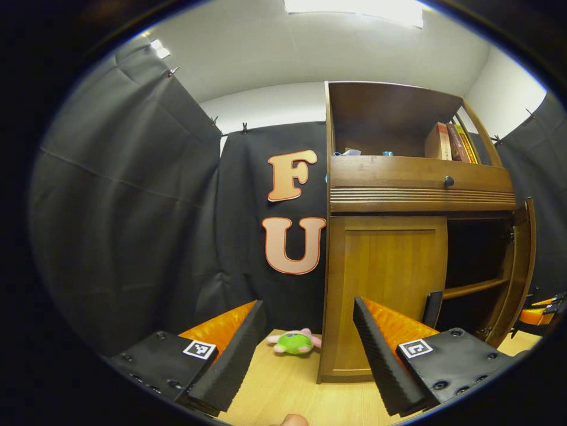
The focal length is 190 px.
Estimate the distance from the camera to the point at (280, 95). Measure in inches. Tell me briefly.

It's roughly 66.9 in from the lens.

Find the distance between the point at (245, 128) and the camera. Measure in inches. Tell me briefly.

Estimated at 48.4 in.

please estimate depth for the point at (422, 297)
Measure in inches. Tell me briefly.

11.9 in.

